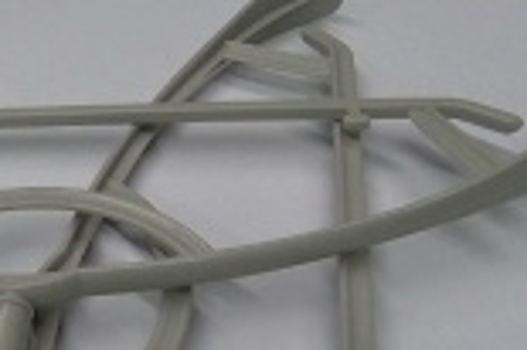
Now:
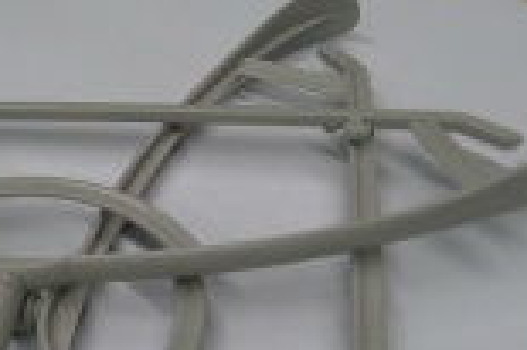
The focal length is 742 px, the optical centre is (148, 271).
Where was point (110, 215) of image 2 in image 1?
[91, 217]
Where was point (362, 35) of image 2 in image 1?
[345, 16]
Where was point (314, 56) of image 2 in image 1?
[298, 38]
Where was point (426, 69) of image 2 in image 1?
[414, 51]
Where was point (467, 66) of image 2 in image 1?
[456, 47]
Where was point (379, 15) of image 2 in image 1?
out of view
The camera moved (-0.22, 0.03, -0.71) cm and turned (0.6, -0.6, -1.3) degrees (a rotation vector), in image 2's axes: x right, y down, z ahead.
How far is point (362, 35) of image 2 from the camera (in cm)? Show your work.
In image 1: (345, 16)
Lens distortion: small
With the camera's turn undone = (345, 16) rotated by (-0.6, 0.6, 1.3) degrees = (358, 29)
Shift in y = 29 - 35 = -6 px, too small to triangulate
Estimated depth ≈ 37.6 cm
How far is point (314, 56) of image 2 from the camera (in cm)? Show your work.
In image 1: (298, 38)
Lens distortion: small
With the camera's turn undone = (298, 38) rotated by (-0.6, 0.6, 1.3) degrees = (311, 50)
Shift in y = 50 - 56 = -6 px, too small to triangulate
Estimated depth ≈ 36.0 cm
